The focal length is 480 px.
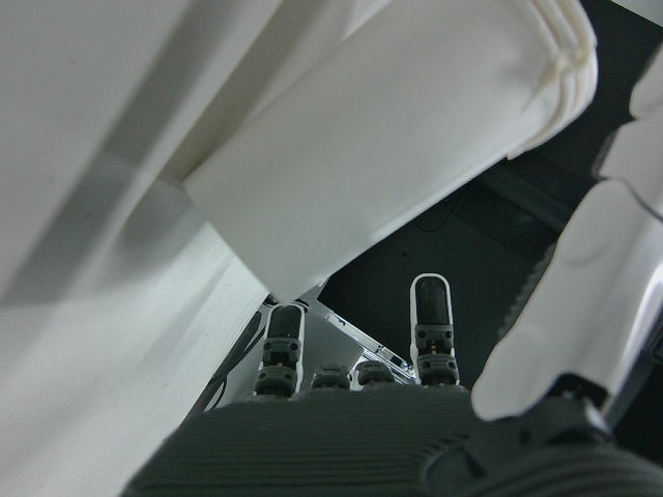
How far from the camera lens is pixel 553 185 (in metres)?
0.598

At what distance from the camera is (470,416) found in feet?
0.304

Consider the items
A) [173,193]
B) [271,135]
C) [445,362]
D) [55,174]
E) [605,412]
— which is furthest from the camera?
[445,362]

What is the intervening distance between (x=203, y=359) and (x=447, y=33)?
0.985 ft

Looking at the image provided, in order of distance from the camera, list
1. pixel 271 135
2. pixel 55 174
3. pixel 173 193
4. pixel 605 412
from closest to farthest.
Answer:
pixel 605 412 → pixel 55 174 → pixel 271 135 → pixel 173 193

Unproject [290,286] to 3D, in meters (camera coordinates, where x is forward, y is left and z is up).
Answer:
(0.145, 0.013, -0.010)

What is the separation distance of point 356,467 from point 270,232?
0.247 feet

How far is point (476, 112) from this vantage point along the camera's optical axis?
12.9 centimetres

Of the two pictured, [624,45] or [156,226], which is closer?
[156,226]

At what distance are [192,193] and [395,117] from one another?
64 mm

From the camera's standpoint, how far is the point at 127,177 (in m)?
0.130

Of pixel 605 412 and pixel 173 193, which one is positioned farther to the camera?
pixel 173 193

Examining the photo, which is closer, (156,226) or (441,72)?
(441,72)

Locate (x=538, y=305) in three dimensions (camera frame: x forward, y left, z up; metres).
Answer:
(0.086, -0.037, -0.010)

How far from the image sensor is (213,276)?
25.6cm

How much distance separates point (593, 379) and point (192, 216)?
147mm

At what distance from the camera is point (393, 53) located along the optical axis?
0.125 m

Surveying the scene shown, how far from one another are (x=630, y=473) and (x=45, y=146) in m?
0.116

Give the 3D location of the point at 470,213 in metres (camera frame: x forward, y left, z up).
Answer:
(0.622, -0.178, 0.050)

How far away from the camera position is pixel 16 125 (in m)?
0.088

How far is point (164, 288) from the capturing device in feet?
0.662

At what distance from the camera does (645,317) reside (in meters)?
0.078
